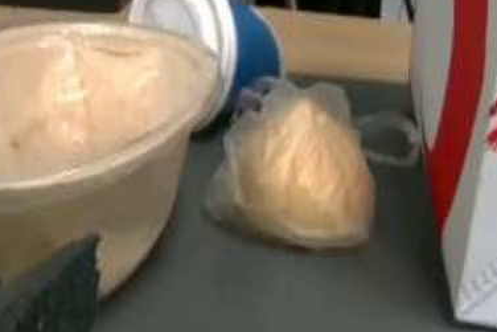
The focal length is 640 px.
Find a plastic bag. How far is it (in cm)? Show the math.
Location: (294, 183)
Edge pixels: (224, 140), (372, 180)
Span in the image = sqrt((372 - 224)**2 + (180 - 140)**2) = 153 px
Actual span ~ 8.4 cm
Distance from the camera = focal length * actual span / span in the image = 640 * 8.4 / 153 = 35.1 cm
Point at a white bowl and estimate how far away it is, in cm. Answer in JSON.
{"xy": [38, 136], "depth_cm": 35.2}
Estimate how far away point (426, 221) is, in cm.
38.1
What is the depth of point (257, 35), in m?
0.496
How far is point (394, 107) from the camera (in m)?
0.543
